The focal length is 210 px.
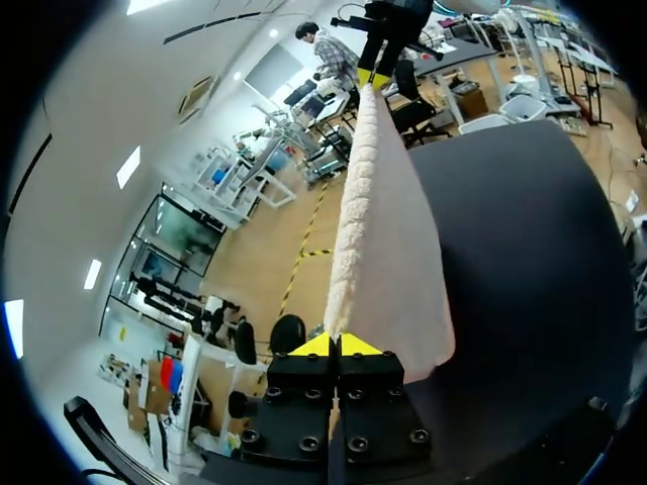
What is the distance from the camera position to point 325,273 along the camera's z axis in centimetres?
175.9

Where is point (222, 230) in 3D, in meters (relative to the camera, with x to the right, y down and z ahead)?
(-2.372, -0.417, 4.252)

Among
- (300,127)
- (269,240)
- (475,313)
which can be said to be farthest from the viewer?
(269,240)

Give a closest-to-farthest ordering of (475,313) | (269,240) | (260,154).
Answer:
(475,313)
(269,240)
(260,154)

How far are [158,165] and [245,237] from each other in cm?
202.0

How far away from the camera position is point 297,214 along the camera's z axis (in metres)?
2.547

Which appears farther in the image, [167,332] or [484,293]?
[167,332]

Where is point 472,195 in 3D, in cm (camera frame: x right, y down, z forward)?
(35.7, -13.8, 44.6)

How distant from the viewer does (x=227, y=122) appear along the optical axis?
3.293 metres

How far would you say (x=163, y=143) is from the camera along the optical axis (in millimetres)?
2372

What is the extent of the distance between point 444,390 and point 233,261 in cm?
341.0

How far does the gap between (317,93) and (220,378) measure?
4.761 meters

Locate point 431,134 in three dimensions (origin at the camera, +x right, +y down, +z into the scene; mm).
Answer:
(964, -1115, 1698)

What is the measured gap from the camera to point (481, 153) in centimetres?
47.4

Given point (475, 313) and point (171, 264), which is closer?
point (475, 313)

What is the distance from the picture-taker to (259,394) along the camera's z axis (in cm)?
145.4

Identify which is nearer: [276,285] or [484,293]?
[484,293]

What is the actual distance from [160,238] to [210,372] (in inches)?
110.98

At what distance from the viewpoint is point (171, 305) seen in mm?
1872

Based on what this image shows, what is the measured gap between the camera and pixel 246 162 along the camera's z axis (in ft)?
11.295

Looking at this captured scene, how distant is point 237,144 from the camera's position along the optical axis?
6.703 feet

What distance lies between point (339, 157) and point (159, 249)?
351.5 cm

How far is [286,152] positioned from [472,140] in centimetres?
376.2
